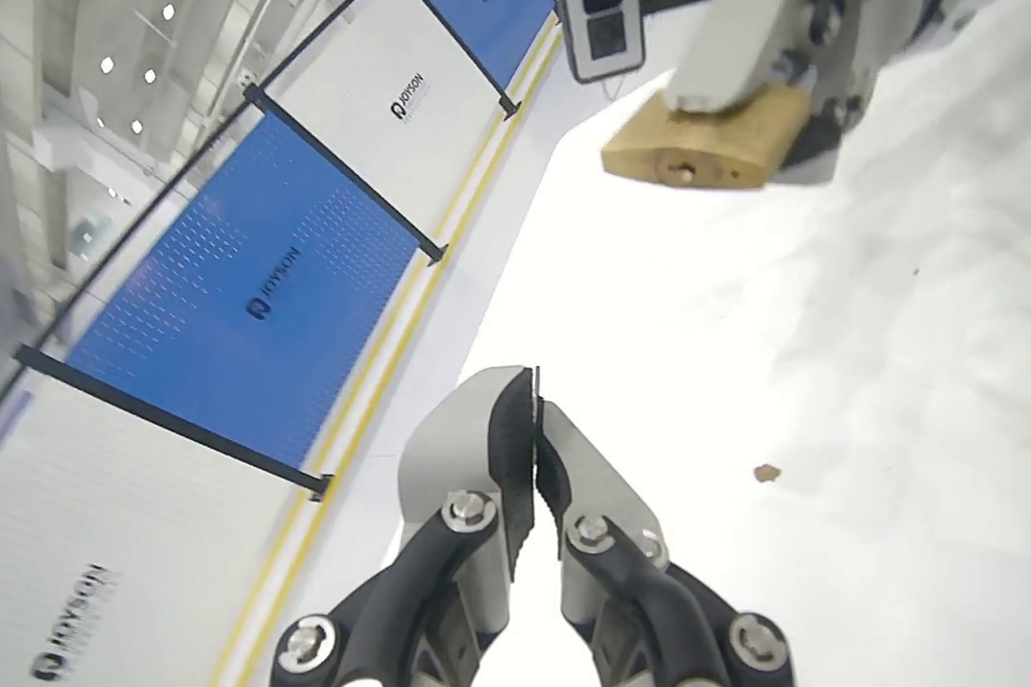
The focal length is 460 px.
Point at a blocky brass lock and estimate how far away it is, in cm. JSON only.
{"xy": [702, 151], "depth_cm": 10.5}
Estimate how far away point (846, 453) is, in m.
0.235
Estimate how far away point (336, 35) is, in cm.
227.1
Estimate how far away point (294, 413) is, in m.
2.047
